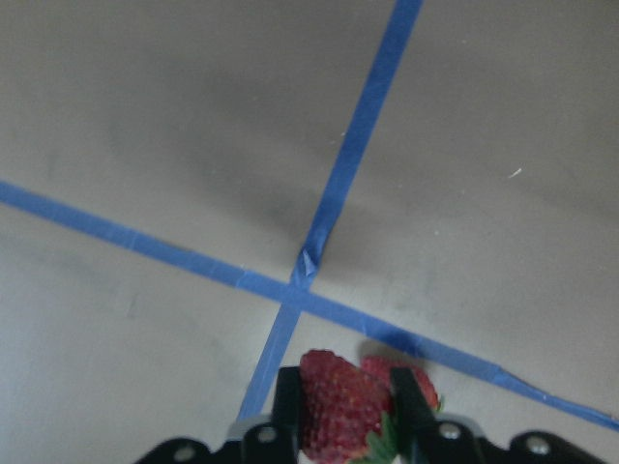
Okay, pixel (4, 301) versus pixel (445, 421): which one's closer to the camera? pixel (445, 421)
